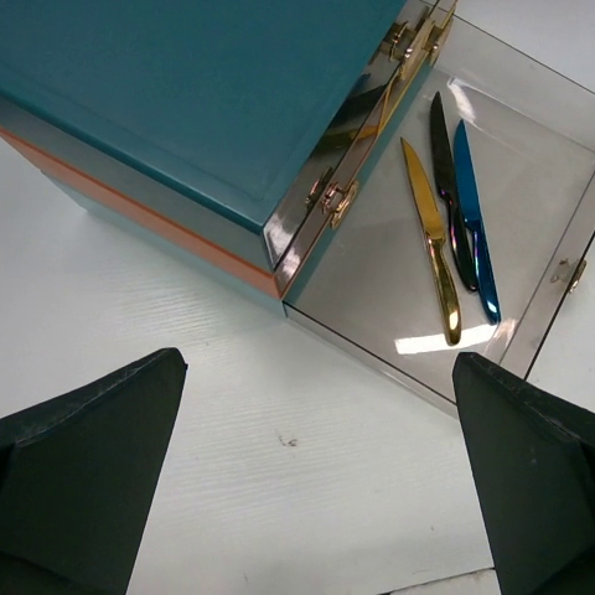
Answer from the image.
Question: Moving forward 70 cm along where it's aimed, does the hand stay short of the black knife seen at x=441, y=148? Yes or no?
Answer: No

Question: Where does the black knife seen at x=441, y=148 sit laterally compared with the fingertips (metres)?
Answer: The arm's lateral step to align the jaws with the black knife seen at x=441, y=148 is 0.111 m to the right.

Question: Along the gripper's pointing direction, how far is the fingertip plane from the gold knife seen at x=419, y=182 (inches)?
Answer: The forward distance from the fingertips along the tool axis to the gold knife seen at x=419, y=182 is 12.6 in.

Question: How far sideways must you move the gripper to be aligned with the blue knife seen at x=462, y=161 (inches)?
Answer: To line the gripper up with the blue knife seen at x=462, y=161, it needs to move 5.2 in to the right.

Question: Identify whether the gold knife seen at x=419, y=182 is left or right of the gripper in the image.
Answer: The gold knife seen at x=419, y=182 is positioned to the gripper's right.

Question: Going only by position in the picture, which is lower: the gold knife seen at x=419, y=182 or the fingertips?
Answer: In the picture, the fingertips appear lower than the gold knife seen at x=419, y=182.

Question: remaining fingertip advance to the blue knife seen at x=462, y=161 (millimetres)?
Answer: Moving straight along its axis, the tool tip reaches the level of the blue knife seen at x=462, y=161 after 344 mm.

